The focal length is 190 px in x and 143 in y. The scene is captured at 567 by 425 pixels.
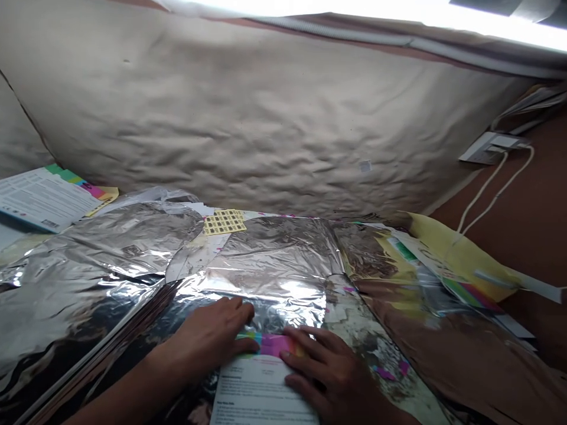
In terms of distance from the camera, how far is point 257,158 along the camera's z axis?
0.50 m

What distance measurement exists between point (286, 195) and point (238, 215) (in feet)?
0.59

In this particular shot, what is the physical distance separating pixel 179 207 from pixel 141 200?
114mm

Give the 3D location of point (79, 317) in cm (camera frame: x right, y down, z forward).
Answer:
(-34.0, 23.5, 26.2)

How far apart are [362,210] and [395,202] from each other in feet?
0.35

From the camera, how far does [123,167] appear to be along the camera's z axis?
465mm

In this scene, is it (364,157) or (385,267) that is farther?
(385,267)

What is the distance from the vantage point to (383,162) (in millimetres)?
552

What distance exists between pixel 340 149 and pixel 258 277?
46.8 cm

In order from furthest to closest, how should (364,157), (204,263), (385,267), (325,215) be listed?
(325,215)
(385,267)
(364,157)
(204,263)

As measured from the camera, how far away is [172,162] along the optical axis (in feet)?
1.58

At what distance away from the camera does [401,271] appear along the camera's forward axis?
600 millimetres

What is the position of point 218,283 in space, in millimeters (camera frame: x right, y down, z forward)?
(-138, 199, 377)

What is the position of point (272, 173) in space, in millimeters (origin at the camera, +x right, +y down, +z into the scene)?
(-35, -151, 538)

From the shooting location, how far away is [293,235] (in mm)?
590

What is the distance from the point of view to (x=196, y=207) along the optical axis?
58.1 cm

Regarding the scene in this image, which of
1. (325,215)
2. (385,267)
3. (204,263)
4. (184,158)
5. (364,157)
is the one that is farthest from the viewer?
(325,215)

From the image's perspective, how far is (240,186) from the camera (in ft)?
1.85

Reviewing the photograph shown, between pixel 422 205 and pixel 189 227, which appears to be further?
pixel 422 205

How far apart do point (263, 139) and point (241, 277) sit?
1.452ft

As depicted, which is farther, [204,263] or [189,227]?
[189,227]

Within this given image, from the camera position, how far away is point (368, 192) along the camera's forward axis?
0.64m

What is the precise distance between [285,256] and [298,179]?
29.5 centimetres
